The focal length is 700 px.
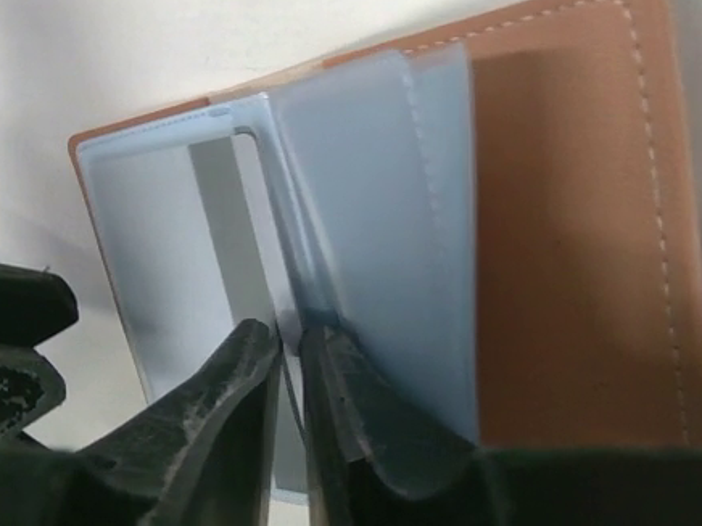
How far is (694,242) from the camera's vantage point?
9.9 cm

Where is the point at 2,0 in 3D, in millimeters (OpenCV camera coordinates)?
(-107, -81, 204)

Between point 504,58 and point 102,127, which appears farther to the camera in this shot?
point 102,127

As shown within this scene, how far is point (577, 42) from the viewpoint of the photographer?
0.331 feet

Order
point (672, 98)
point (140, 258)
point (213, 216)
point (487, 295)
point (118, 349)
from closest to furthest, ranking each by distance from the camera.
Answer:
point (672, 98) → point (487, 295) → point (213, 216) → point (140, 258) → point (118, 349)

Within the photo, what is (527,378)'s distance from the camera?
0.121m

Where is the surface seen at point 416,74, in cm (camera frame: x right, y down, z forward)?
(1.1, -3.1, 11.5)

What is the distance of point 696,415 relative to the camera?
10.5 centimetres

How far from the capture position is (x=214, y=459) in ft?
0.239

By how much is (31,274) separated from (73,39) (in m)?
0.067

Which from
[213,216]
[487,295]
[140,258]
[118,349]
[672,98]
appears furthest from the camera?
[118,349]

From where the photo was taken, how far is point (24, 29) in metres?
0.201

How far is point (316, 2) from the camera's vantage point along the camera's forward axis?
0.432 feet

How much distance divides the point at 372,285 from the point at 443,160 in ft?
0.096

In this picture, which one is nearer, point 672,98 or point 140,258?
point 672,98

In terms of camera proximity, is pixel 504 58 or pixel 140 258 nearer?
pixel 504 58

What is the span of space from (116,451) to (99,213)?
0.422ft

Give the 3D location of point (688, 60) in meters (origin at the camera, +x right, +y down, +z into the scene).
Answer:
(0.045, -0.027, 0.096)

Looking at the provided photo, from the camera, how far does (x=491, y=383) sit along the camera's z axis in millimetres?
125

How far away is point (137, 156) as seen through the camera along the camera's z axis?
0.172m

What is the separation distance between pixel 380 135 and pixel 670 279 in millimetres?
51

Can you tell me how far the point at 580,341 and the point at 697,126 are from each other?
36 millimetres
